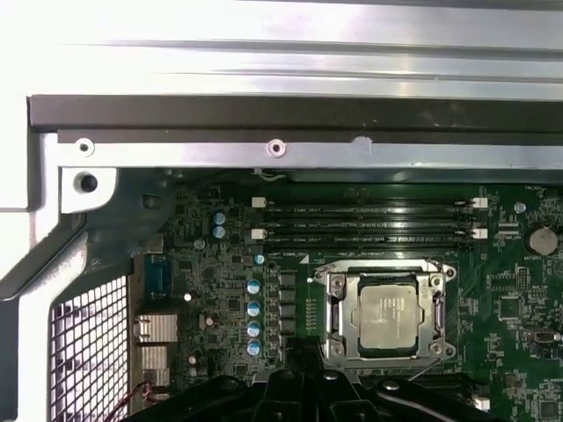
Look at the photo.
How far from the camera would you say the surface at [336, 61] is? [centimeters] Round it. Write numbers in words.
Twenty-six centimetres
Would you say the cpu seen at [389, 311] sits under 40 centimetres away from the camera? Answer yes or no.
Yes
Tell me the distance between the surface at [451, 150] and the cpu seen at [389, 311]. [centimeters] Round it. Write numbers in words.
Seventeen centimetres
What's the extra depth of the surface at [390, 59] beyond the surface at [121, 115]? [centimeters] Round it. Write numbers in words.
Eighteen centimetres
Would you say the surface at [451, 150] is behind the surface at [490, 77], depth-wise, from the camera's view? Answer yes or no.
No
